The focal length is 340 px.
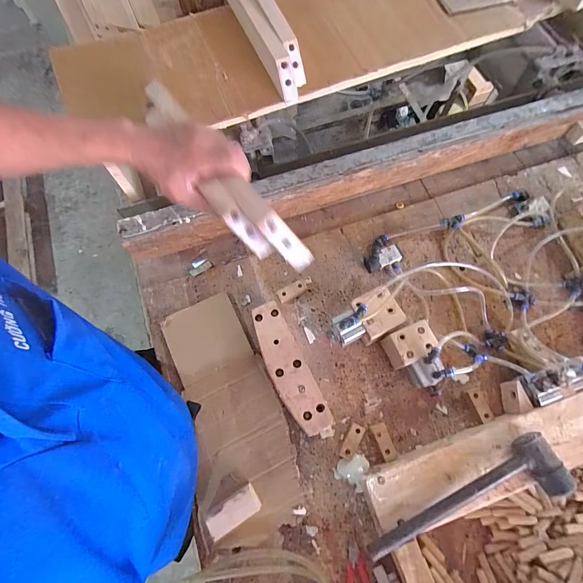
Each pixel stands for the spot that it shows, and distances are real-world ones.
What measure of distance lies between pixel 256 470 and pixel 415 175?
71.0cm

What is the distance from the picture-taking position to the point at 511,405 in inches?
24.16

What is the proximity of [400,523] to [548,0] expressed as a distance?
110.1cm

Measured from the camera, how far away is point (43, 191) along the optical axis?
6.128 feet

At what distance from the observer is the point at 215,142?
1.474 feet

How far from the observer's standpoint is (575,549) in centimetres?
52.0

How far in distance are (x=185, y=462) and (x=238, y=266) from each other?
1.334ft

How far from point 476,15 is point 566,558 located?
101.3 cm

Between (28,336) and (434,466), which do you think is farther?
(434,466)

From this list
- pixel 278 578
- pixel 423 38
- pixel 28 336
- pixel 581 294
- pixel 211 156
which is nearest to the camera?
pixel 28 336

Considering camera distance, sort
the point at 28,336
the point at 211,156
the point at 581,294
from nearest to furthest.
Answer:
the point at 28,336 < the point at 211,156 < the point at 581,294

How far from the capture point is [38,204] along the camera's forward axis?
6.096 ft

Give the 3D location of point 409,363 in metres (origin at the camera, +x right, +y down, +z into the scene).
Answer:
(0.213, 0.129, 0.604)

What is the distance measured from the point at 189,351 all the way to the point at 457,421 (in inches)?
20.99

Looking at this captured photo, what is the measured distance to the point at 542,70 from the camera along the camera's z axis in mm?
778

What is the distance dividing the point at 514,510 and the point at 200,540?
0.533m

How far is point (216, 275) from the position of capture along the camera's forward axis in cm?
74.1

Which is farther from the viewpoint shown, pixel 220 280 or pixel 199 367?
pixel 220 280

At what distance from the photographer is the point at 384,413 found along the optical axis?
0.632 meters

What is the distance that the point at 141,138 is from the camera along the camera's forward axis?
0.448 metres

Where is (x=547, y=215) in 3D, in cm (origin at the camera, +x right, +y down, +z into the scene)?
(57.1, -16.9, 74.9)

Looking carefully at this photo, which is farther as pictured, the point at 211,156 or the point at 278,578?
the point at 278,578

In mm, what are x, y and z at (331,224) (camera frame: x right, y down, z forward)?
(92, -156, 780)
